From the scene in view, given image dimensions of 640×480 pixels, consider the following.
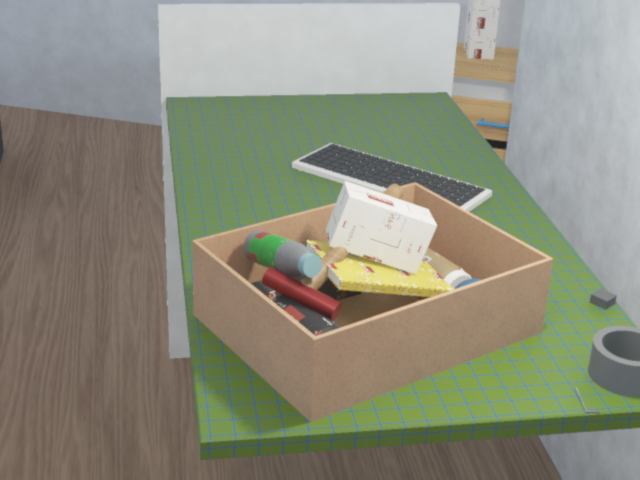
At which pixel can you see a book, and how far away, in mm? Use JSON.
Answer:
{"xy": [380, 275], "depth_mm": 1445}

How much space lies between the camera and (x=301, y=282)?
140.3cm

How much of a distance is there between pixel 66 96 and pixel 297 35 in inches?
80.83

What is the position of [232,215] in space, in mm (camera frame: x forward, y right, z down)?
(1817, -151, -42)

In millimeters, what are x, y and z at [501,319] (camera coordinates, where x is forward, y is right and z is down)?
(1443, 248, 109)

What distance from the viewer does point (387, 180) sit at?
193.4 centimetres

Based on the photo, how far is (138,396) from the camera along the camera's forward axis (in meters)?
2.505

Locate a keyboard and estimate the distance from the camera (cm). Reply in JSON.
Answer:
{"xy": [385, 174], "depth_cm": 195.9}

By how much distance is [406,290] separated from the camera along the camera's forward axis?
1.437 meters

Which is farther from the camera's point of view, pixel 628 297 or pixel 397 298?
pixel 628 297

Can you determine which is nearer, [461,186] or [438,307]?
[438,307]

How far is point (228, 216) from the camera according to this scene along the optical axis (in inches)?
71.39

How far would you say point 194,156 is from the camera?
2.046 m

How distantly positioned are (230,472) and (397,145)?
0.786 meters

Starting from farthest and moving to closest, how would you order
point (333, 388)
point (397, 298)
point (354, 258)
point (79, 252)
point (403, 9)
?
point (79, 252) → point (403, 9) → point (397, 298) → point (354, 258) → point (333, 388)

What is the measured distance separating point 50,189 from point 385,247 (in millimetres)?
2301

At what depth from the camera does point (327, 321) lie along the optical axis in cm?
136.7

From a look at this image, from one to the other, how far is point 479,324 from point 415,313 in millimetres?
128

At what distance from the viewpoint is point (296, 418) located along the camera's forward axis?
4.291ft
